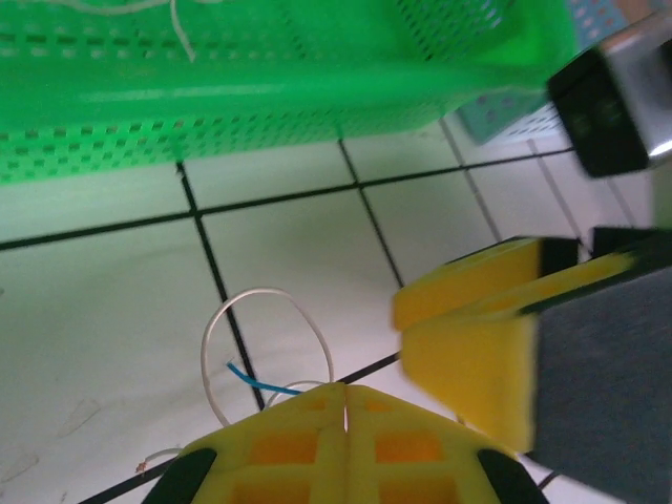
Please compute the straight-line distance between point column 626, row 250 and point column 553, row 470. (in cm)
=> The real-world distance between point column 626, row 250 and point column 553, row 470 is approximately 6 centimetres.
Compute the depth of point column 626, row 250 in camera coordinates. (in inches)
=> Seen from the camera, point column 626, row 250 lies at a depth of 4 inches.
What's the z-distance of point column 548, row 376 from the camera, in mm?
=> Along the camera's viewing axis, point column 548, row 376 is 89 millimetres out.
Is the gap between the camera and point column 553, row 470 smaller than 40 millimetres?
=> no
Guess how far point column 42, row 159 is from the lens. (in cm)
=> Looking through the camera, point column 42, row 159 is about 14 centimetres away.
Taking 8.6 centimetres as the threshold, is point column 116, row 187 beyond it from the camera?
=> yes
